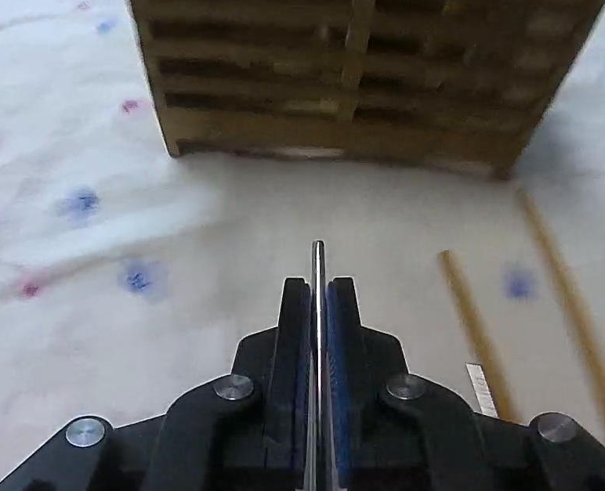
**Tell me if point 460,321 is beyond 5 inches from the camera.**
yes

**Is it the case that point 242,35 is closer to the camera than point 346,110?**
yes

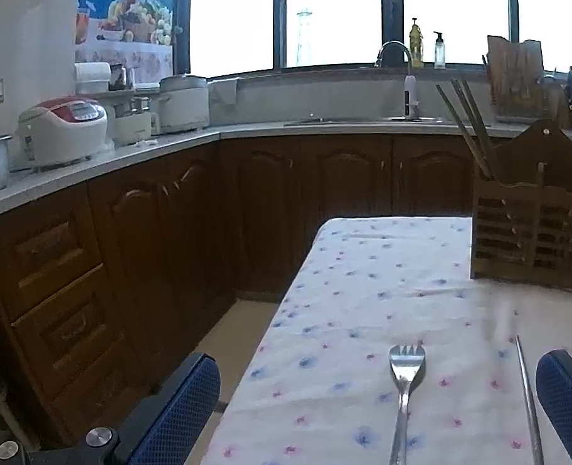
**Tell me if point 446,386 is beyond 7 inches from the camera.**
yes

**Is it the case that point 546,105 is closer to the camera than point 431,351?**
no

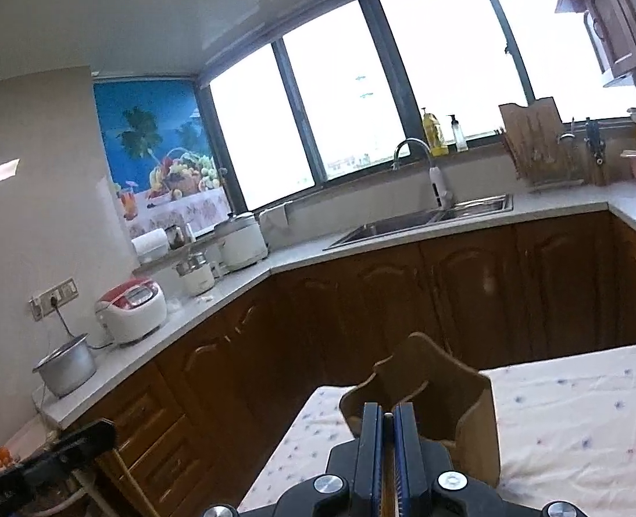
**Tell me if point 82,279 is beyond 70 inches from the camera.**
no

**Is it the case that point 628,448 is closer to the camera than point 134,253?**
yes

